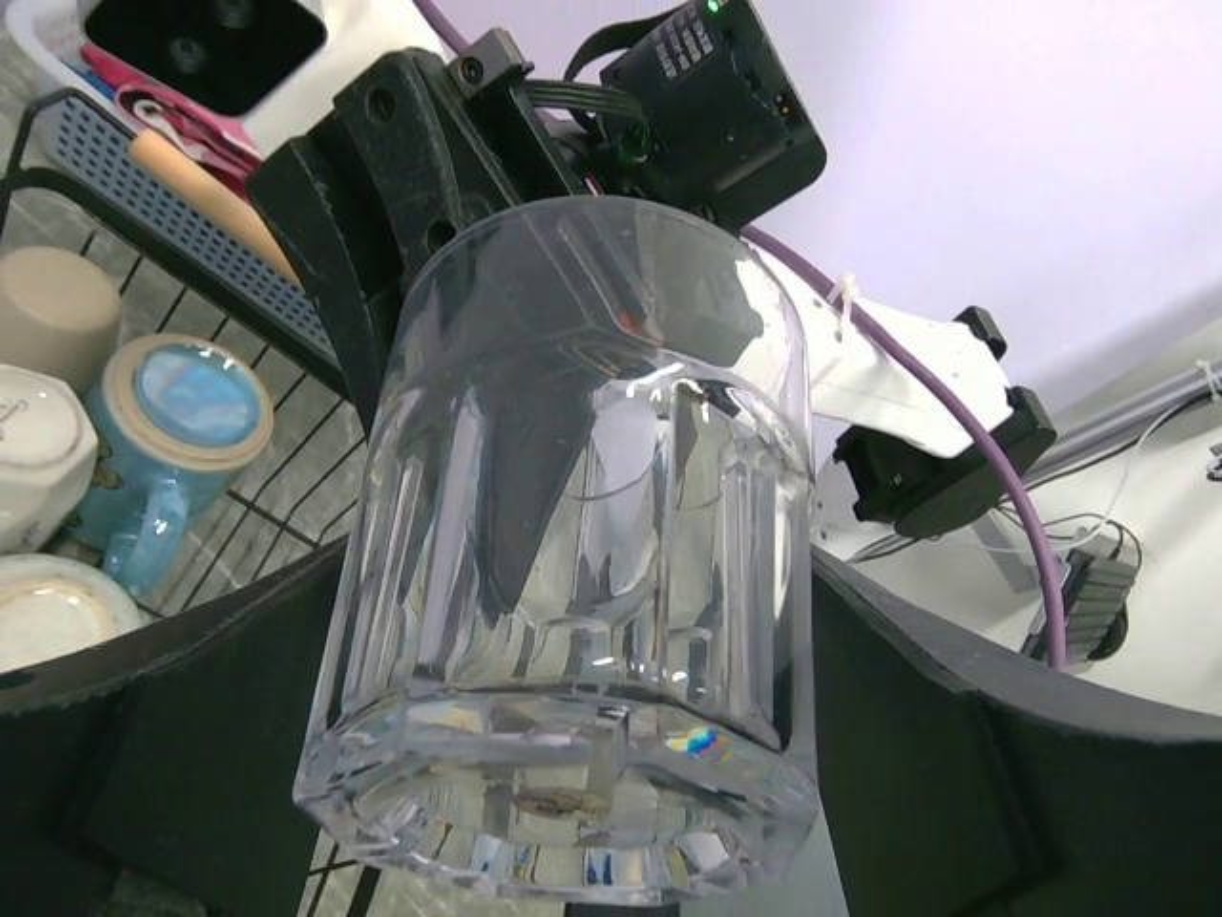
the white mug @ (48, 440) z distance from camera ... 33 cm.
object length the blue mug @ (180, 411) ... 14 cm.
